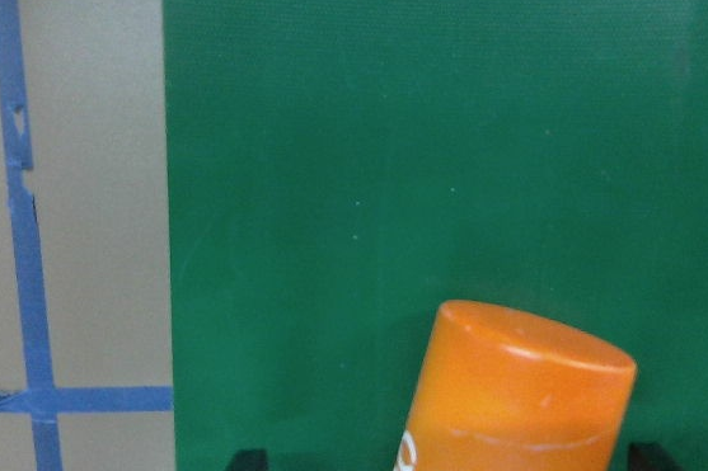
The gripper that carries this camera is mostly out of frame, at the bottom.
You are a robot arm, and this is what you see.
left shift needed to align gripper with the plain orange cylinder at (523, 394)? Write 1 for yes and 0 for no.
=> 0
